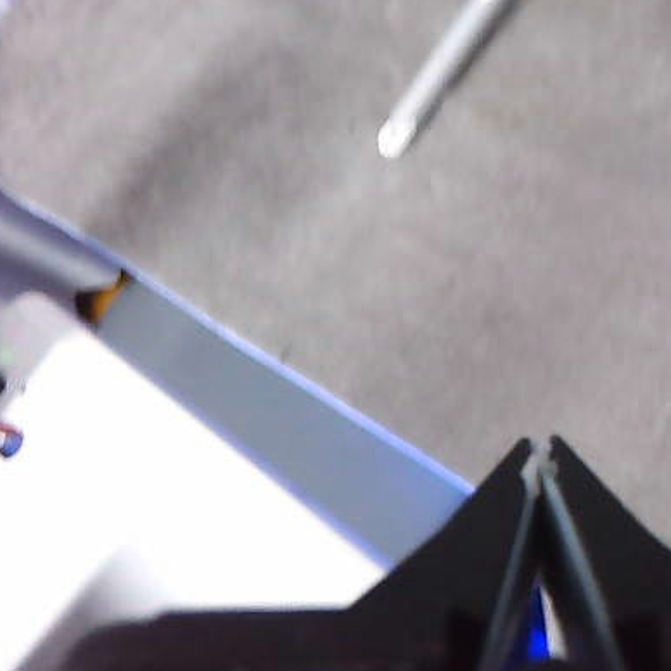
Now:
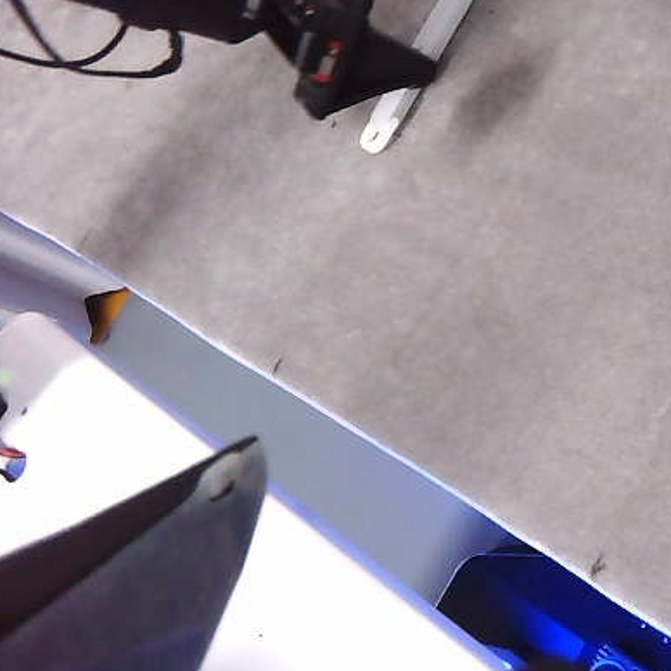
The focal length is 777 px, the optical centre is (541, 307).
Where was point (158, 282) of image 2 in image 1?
[167, 269]
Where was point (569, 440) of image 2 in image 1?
[575, 435]
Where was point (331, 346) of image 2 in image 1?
[339, 338]
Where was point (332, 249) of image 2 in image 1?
[346, 244]
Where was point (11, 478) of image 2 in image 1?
[7, 455]
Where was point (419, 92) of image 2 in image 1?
[437, 102]
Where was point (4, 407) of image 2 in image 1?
[2, 385]
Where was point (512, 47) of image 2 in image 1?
[533, 62]
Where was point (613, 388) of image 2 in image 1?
[620, 386]
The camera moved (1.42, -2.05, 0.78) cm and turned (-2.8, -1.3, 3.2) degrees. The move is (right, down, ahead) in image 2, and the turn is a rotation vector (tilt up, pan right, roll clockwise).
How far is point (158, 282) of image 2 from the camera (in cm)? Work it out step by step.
Same point in image 1: (167, 269)
Lens distortion: small
Without the rotation = (167, 269) rotated by (2.8, 1.3, -3.2) degrees = (185, 252)
Disparity in y = 252 - 282 = -30 px
Pixels from centre = 252 - 307 = -55 px
Depth = (focal length * move down - pixels from centre * move ahead) / disparity = (777 * (-2.05) - (-55) * 0.78) / (-30) = (-1592.85 - (-42.9)) / (-30) = -1549.95 / (-30) = 51.7 cm
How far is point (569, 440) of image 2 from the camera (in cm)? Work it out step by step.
Same point in image 1: (575, 435)
Lens distortion: small
Without the rotation = (575, 435) rotated by (2.8, 1.3, -3.2) degrees = (598, 394)
Disparity in y = 394 - 440 = -46 px
Pixels from centre = 394 - 307 = 87 px
Depth = (focal length * move down - pixels from centre * move ahead) / disparity = (777 * (-2.05) - 87 * 0.78) / (-46) = (-1592.85 - 67.86) / (-46) = -1660.71 / (-46) = 36.1 cm
